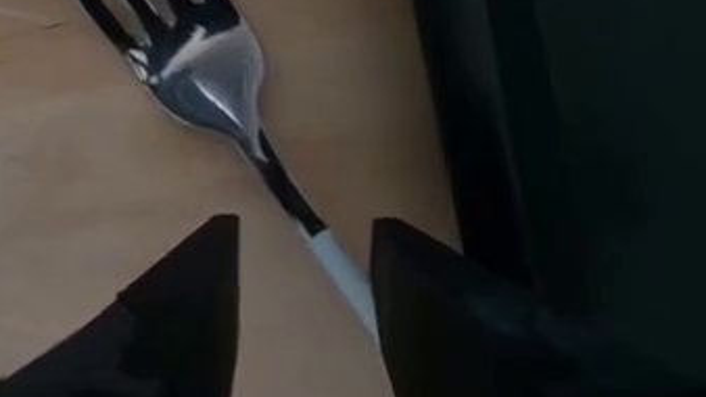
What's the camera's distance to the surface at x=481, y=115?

4.9 inches

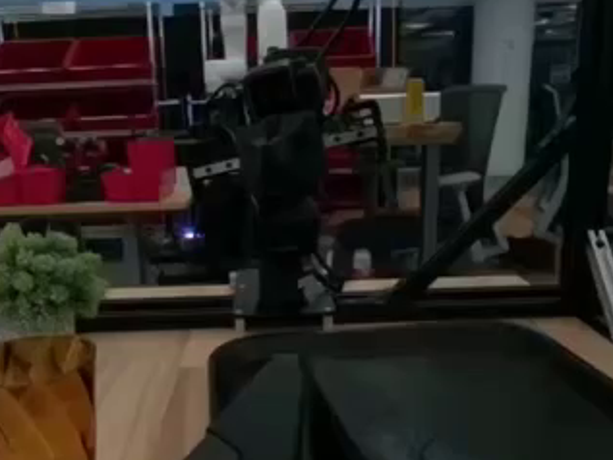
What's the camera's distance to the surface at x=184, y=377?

24.8 inches

